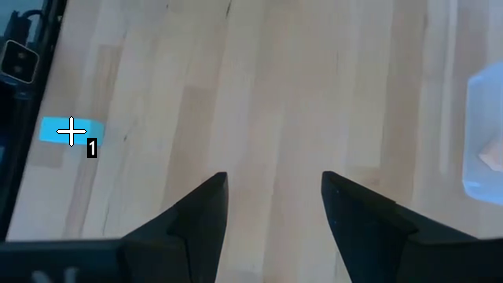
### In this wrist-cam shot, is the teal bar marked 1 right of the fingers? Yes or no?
No.

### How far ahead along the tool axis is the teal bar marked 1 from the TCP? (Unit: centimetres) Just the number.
20.3

